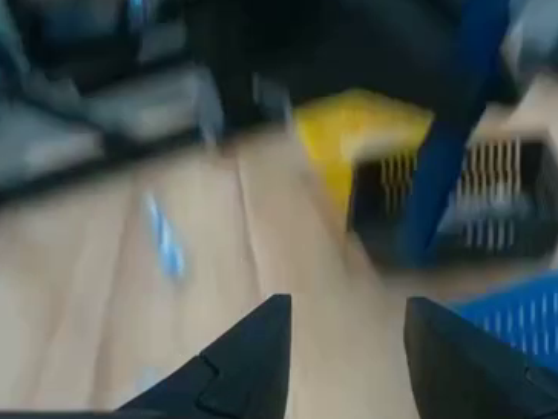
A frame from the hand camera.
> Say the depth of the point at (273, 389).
Approximately 79 millimetres
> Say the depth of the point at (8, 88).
Approximately 622 millimetres
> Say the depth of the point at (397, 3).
Approximately 121 millimetres
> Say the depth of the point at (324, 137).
Approximately 538 millimetres
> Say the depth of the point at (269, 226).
Approximately 479 millimetres
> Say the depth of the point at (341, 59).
Approximately 133 millimetres
